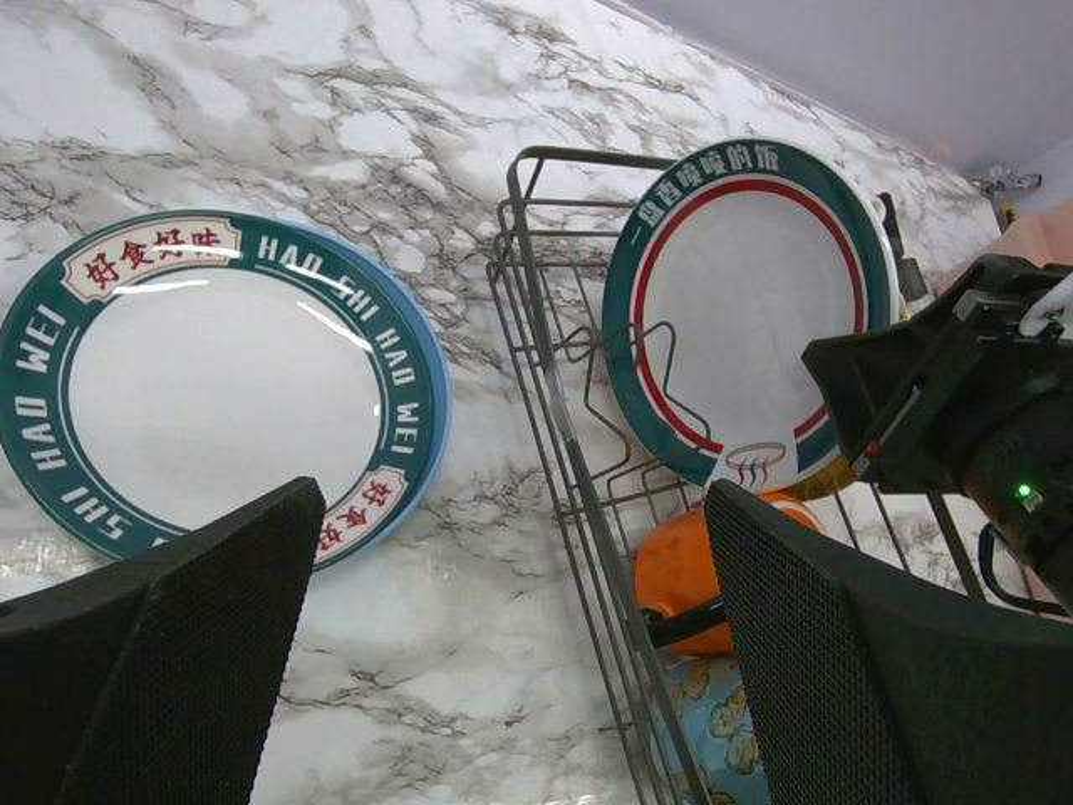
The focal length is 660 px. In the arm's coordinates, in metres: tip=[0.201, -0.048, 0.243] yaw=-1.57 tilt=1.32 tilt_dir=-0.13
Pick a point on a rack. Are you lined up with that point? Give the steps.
Rack: pixel (612, 490)
Where the gripper would land if lowered straight down: (334, 608)
Gap right in the image ≈ 0.174 m
Gap up in the image ≈ 0.087 m
Image right, in the arm's axes = (cos(yaw), sin(yaw)) = (cos(-1.57), sin(-1.57)) = (0.001, -1.000)
Image up, in the arm's axes = (-sin(yaw), cos(yaw)) = (1.000, 0.001)
Move = gap right × image right + gap up × image up = 0.174 × (0.001, -1.000) + 0.087 × (1.000, 0.001) = (0.087, -0.174) m
Goal = tip + move = (0.201, -0.048) + (0.087, -0.174) = (0.288, -0.222) m
Distance to move = √(0.087² + (-0.174)²) = 0.195 m
Lined up (within 0.02 m)? 0.195 ≥ 0.02, so no
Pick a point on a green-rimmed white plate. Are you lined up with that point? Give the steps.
Green-rimmed white plate: pixel (750, 255)
Where the gripper would land if lowered straight down: (334, 608)
Gap right in the image ≈ 0.182 m
Gap up in the image ≈ 0.186 m
Image right, in the arm's axes = (cos(yaw), sin(yaw)) = (cos(-1.57), sin(-1.57)) = (0.001, -1.000)
Image up, in the arm's axes = (-sin(yaw), cos(yaw)) = (1.000, 0.001)
Move = gap right × image right + gap up × image up = 0.182 × (0.001, -1.000) + 0.186 × (1.000, 0.001) = (0.186, -0.182) m
Goal = tip + move = (0.201, -0.048) + (0.186, -0.182) = (0.387, -0.230) m
Distance to move = √(0.186² + (-0.182)²) = 0.260 m
Lined up (within 0.02 m)? 0.260 ≥ 0.02, so no
